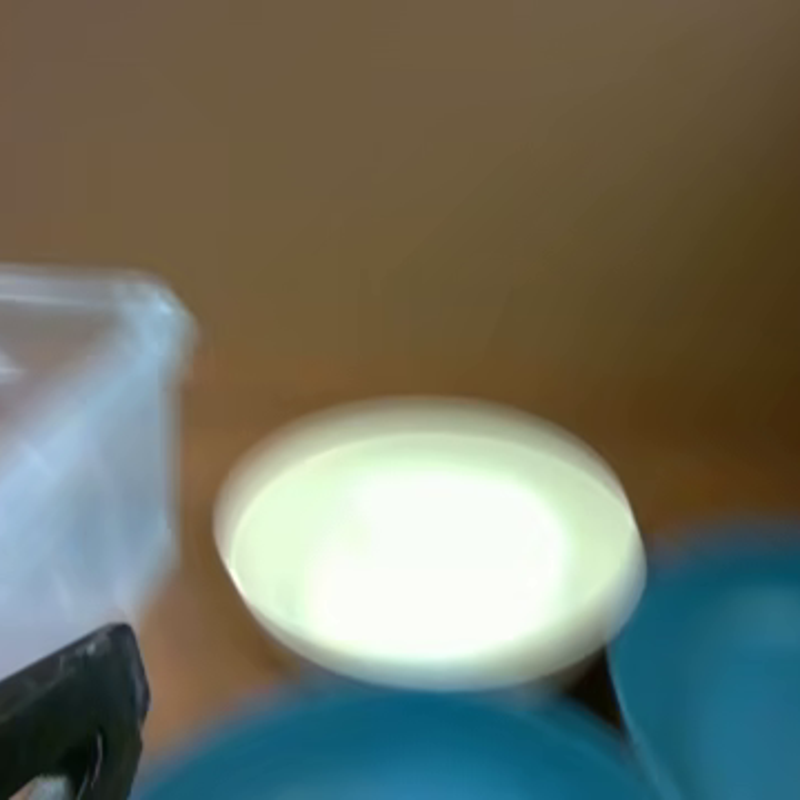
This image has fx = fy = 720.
Q: how much the gripper must go left-right, up-down and front-back for touching the blue bowl at (343, 743)?
A: Left 60mm, down 152mm and forward 113mm.
Q: How far ahead of the fingertips, along the gripper's axis, is the container at (432, 543)?
A: 264mm.
Q: left/right distance from the fingertips to the container at (432, 543)
A: Left 44mm.
